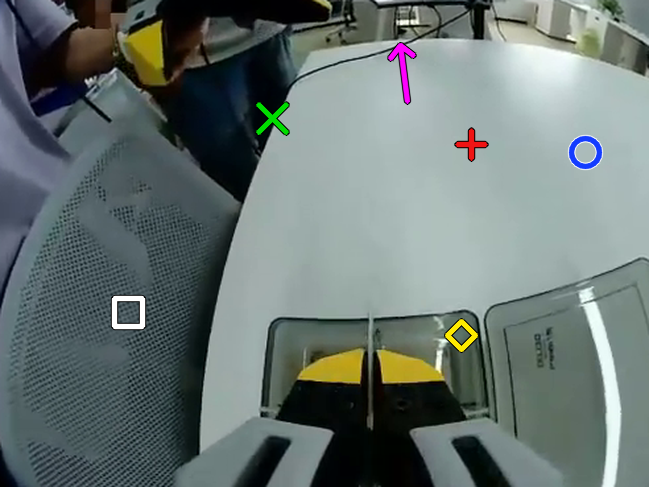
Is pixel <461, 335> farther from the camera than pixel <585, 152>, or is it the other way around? pixel <585, 152>
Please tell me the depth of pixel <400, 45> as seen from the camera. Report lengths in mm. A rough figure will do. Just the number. 468
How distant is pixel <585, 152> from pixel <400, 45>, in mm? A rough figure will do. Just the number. 438
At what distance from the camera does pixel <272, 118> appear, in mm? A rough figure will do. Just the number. 631
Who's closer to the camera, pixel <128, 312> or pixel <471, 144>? pixel <128, 312>
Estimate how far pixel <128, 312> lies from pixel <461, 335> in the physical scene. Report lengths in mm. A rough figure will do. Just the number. 244
